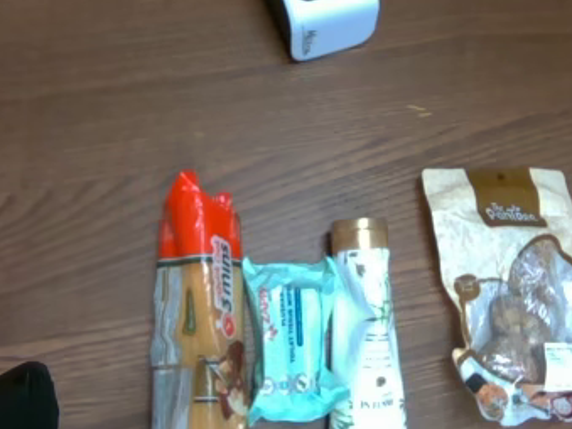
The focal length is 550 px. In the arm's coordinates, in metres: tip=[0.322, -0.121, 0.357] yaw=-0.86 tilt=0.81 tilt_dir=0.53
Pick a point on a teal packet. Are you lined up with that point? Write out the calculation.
Teal packet: pixel (294, 291)
Where the gripper would land, going straight down: (250, 393)
Offset right in the image: about 0.030 m
Offset up in the image: about 0.077 m
Image right, in the arm's axes = (cos(yaw), sin(yaw)) = (cos(-0.86), sin(-0.86)) = (0.652, -0.758)
Image up, in the arm's axes = (-sin(yaw), cos(yaw)) = (0.758, 0.652)
Move = offset right * image right + offset up * image up = 0.030 * (0.652, -0.758) + 0.077 * (0.758, 0.652) = (0.078, 0.027) m
New position = tip + move = (0.322, -0.121) + (0.078, 0.027) = (0.400, -0.094) m
Length of the move = sqrt(0.078^2 + 0.027^2) = 0.083 m
Lined up (within 0.02 m)? 0.083 >= 0.02, so no
